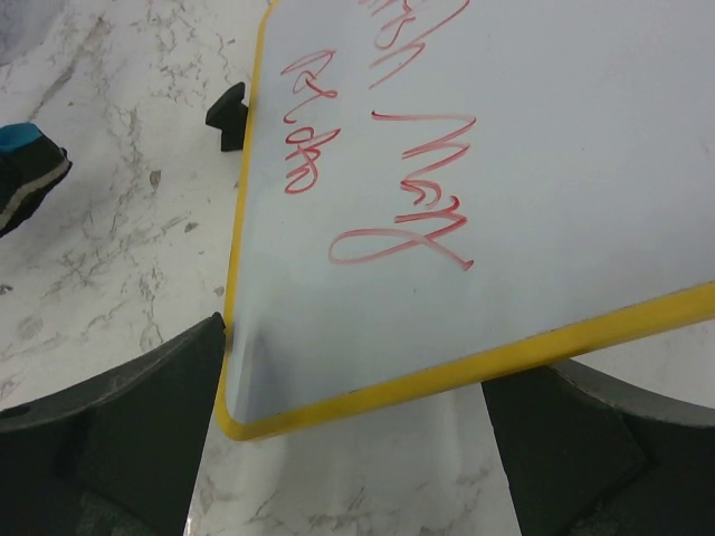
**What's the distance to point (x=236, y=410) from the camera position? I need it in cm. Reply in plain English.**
Seen from the camera, point (x=236, y=410) lies at a depth of 16 centimetres.

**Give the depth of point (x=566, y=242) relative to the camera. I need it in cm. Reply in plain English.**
The camera sees point (x=566, y=242) at a depth of 11 centimetres.

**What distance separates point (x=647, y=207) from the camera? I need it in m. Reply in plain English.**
Looking through the camera, point (x=647, y=207) is about 0.10 metres away.

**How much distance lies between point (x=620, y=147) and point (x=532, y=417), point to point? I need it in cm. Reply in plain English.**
The estimated distance from point (x=532, y=417) to point (x=620, y=147) is 7 centimetres.

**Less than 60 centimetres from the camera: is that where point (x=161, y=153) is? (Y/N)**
Y

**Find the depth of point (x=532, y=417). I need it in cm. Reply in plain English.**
The depth of point (x=532, y=417) is 10 centimetres.

